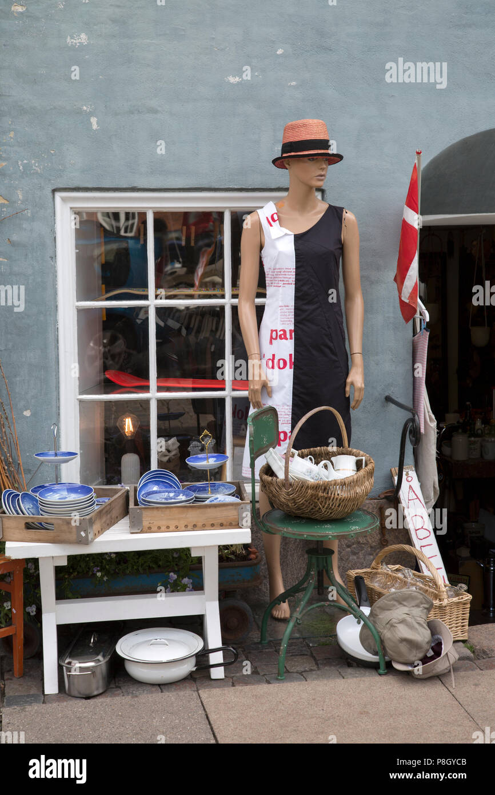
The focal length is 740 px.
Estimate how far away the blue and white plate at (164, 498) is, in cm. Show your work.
Endpoints: (141, 497), (194, 496)
True size ≈ 26.5 cm
Size in the image = √((194 - 141)² + (497 - 496)²) = 53 px
Distance from the camera = focal length × true size / size in the image = 740 × 26.5 / 53 = 370.0 cm
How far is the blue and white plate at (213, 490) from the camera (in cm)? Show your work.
Endpoints: (184, 489), (235, 485)
True size ≈ 26.9 cm
Size in the image = √((235 - 184)² + (489 - 485)²) = 51 px
Distance from the camera = focal length × true size / size in the image = 740 × 26.9 / 51 = 390.3 cm
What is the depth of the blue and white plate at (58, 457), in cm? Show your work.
Endpoints: (33, 456), (78, 456)
True size ≈ 23.1 cm
Size in the image = 78 - 33 = 45 px
Distance from the camera = focal length × true size / size in the image = 740 × 23.1 / 45 = 379.9 cm
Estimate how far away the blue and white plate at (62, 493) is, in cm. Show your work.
Endpoints: (37, 494), (93, 490)
True size ≈ 27.7 cm
Size in the image = √((93 - 37)² + (494 - 490)²) = 56 px
Distance from the camera = focal length × true size / size in the image = 740 × 27.7 / 56 = 366.0 cm
